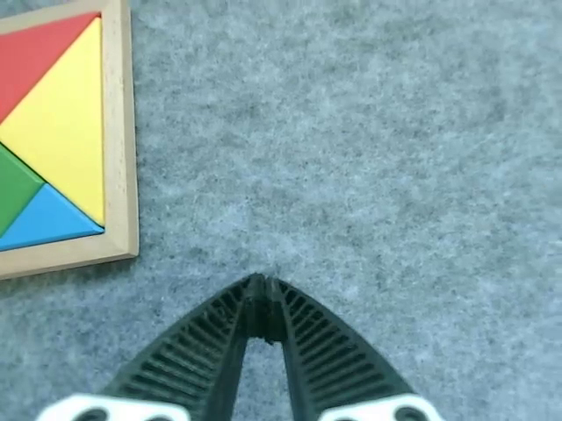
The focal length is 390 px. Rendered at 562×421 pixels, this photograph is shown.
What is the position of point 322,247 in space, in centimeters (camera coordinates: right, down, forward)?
(1.2, 1.4, 14.5)

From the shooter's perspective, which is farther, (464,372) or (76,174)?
(76,174)

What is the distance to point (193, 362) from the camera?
3.55 inches

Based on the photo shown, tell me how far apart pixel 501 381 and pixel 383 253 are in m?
0.06

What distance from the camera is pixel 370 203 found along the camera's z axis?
14.7cm

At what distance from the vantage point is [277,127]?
159 millimetres

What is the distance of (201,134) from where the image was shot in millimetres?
163

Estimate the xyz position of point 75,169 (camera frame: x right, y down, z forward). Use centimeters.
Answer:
(-8.5, -1.6, 15.7)

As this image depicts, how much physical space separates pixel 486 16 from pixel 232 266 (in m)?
0.14

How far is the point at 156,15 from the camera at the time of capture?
0.18 metres

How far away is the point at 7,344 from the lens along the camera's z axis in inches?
6.05

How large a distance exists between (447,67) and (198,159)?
0.342 ft

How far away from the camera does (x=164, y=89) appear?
0.17 m

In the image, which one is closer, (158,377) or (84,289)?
(158,377)

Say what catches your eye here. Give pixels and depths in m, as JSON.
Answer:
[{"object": "grey carpet", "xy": [351, 132], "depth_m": 0.154}]

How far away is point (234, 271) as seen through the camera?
0.484 feet

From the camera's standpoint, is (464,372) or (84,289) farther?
(84,289)
